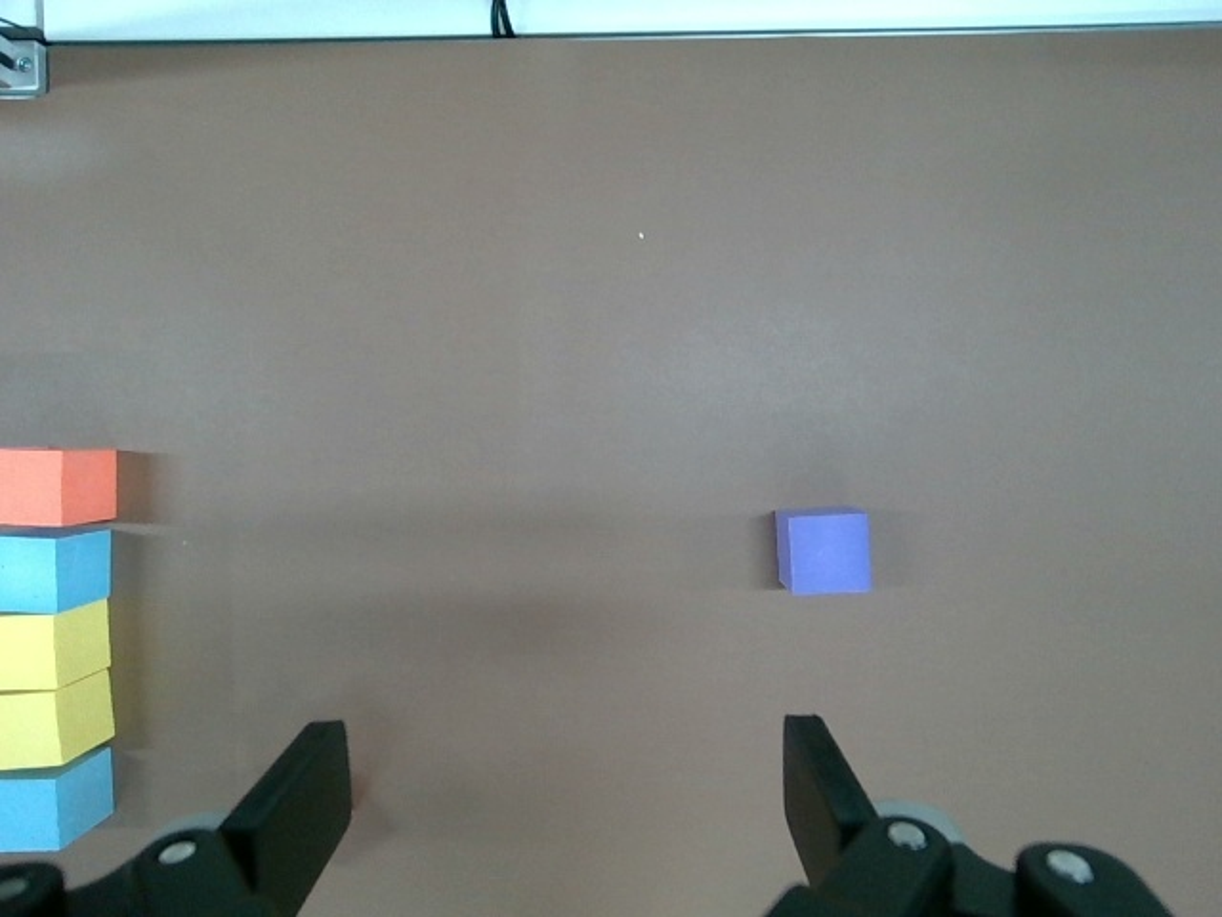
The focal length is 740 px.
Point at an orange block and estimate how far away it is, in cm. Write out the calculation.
Location: (52, 488)
Opposite edges: (58, 449), (58, 526)
Apparent span = 526 - 449 = 77 px
True span ≈ 6.0 cm
Depth = focal length × true span / apparent span = 740 × 6.0 / 77 = 57.7 cm
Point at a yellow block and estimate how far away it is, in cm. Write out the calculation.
Location: (48, 650)
Opposite edges: (49, 616), (60, 686)
Apparent span = √((60 - 49)² + (686 - 616)²) = 71 px
True span ≈ 5.8 cm
Depth = focal length × true span / apparent span = 740 × 5.8 / 71 = 60.5 cm
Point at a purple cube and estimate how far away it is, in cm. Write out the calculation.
Location: (821, 543)
Opposite edges: (777, 553), (869, 548)
Apparent span = √((869 - 777)² + (553 - 548)²) = 92 px
True span ≈ 6.8 cm
Depth = focal length × true span / apparent span = 740 × 6.8 / 92 = 54.7 cm
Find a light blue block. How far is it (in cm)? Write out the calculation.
Location: (52, 568)
Opposite edges: (56, 530), (56, 612)
Apparent span = 612 - 530 = 82 px
True span ≈ 6.6 cm
Depth = focal length × true span / apparent span = 740 × 6.6 / 82 = 59.6 cm
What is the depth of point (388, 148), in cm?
61.2
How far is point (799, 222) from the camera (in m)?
0.601
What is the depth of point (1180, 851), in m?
0.610
